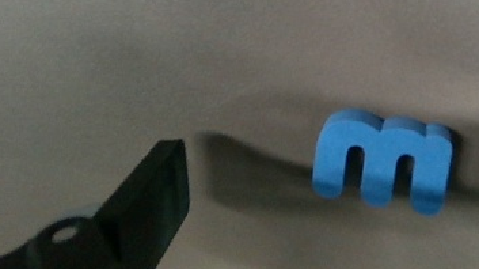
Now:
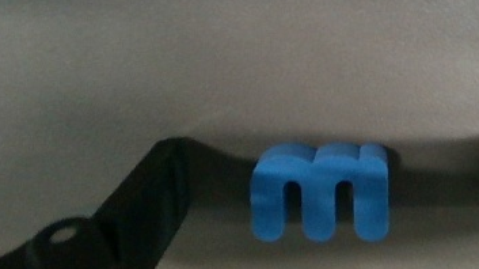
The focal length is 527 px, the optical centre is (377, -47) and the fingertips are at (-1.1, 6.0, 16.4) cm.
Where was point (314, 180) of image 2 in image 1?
[378, 149]
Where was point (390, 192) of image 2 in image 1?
[449, 172]
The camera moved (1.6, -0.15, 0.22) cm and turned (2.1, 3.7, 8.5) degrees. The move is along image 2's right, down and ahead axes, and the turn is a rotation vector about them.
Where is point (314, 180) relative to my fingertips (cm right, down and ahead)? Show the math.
Match in image 1: (378, 149)
Lens distortion: small
With the camera's turn undone = (378, 149) rotated by (-2.1, -3.7, -8.5) degrees = (375, 171)
Disparity in x = 375 - 314 = 61 px
Pixels from centre = 375 - 377 = -2 px
Depth = (focal length * move right - pixels from centre * move ahead) / disparity = (527 * 1.6 - (-2) * 0.22) / 61 = (843.2 - (-0.44)) / 61 = 843.64 / 61 = 13.8 cm
Right of the camera = (x - centre x) * depth / focal length = (314 - 377) * 13.8 / 527 = -1.6 cm
Down from the camera = (y - centre y) * depth / focal length = (180 - (-47)) * 13.8 / 527 = 5.9 cm
From the fingertips = (right, down, depth) - fingertips = (-1.6, 5.9, 13.8) - (-1.1, 6.0, 16.4) = (-0.5, -0.1, -2.6) cm
Between the fingers? maybe
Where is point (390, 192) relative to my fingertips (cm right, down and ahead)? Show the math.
Match in image 1: (449, 172)
Lens distortion: small
With the camera's turn undone = (449, 172) rotated by (-2.1, -3.7, -8.5) degrees = (449, 182)
Disparity in x = 449 - 390 = 59 px
Pixels from centre = 449 - 377 = 72 px
Depth = (focal length * move right - pixels from centre * move ahead) / disparity = (527 * 1.6 - 72 * 0.22) / 59 = (843.2 - 15.84) / 59 = 827.36 / 59 = 14.0 cm
Right of the camera = (x - centre x) * depth / focal length = (390 - 377) * 14.0 / 527 = 0.3 cm
Down from the camera = (y - centre y) * depth / focal length = (192 - (-47)) * 14.0 / 527 = 6.3 cm
From the fingertips = (right, down, depth) - fingertips = (0.3, 6.3, 14.0) - (-1.1, 6.0, 16.4) = (1.4, 0.3, -2.4) cm
Between the fingers? yes
